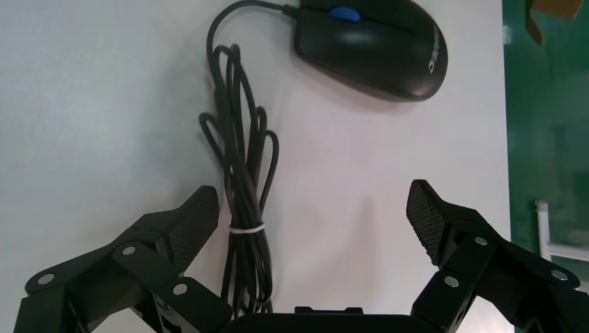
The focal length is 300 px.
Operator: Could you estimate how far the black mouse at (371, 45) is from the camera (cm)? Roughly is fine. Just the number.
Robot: 19
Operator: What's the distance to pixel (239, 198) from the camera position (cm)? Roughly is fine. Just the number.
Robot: 16
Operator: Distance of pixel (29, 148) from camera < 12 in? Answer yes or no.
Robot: yes
